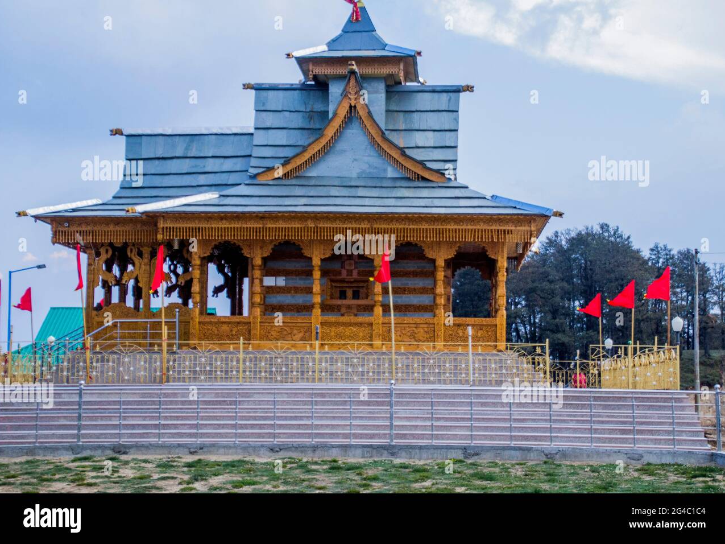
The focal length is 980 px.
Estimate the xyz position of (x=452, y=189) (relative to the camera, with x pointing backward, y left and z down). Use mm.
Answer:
(-30088, -2761, -2525)

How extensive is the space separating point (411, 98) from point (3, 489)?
22.2 meters

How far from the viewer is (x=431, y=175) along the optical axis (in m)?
30.7

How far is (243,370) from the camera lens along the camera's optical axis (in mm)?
26428

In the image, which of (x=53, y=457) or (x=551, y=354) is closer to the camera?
(x=53, y=457)

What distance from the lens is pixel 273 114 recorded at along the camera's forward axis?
34.0 metres

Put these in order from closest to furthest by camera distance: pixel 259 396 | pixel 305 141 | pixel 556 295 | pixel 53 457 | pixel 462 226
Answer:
1. pixel 53 457
2. pixel 259 396
3. pixel 462 226
4. pixel 305 141
5. pixel 556 295

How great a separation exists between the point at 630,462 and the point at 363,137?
1544 cm

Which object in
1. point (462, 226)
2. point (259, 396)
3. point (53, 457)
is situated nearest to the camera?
point (53, 457)

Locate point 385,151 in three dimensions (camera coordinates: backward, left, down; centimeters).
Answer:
(-3109, -74, -384)

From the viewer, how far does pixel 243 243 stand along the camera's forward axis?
29.2 m

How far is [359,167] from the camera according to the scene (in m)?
31.1

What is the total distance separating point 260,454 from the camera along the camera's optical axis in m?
19.5

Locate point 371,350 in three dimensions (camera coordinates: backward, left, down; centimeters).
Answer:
(-2823, -25, 225)

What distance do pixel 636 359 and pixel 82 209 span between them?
57.6ft

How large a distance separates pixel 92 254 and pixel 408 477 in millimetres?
18719

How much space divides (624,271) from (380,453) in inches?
2106

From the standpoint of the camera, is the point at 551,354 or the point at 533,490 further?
the point at 551,354

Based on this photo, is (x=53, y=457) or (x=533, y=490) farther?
(x=53, y=457)

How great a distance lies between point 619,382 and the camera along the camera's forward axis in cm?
2652

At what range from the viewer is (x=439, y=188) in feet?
99.2

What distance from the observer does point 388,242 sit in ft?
94.1

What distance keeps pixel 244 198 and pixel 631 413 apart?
13582 millimetres
